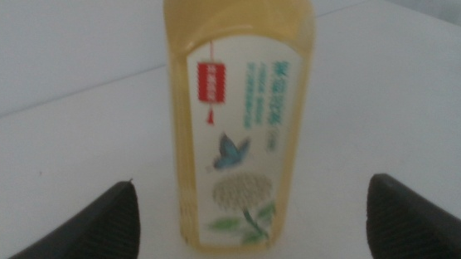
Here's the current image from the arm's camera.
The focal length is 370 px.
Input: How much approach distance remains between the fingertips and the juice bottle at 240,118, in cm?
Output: 4.0 centimetres
